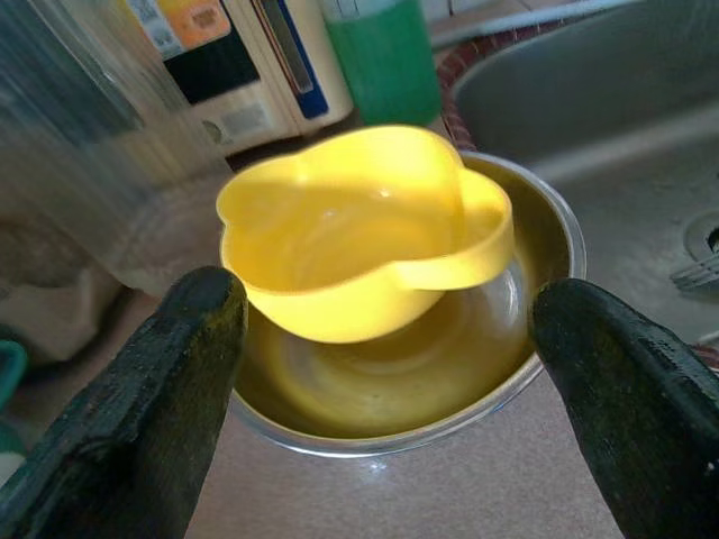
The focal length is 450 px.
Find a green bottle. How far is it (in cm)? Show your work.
Location: (380, 39)
Edges: (343, 69), (429, 48)
Apparent span = √((429 - 343)² + (69 - 48)²) = 89 px
Physical span ≈ 5.8 cm
Depth = focal length × physical span / apparent span = 450 × 5.8 / 89 = 29.3 cm
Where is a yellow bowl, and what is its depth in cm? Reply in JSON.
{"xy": [351, 230], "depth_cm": 22.2}
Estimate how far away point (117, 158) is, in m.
0.22
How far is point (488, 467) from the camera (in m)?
0.16
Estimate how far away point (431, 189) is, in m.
0.20
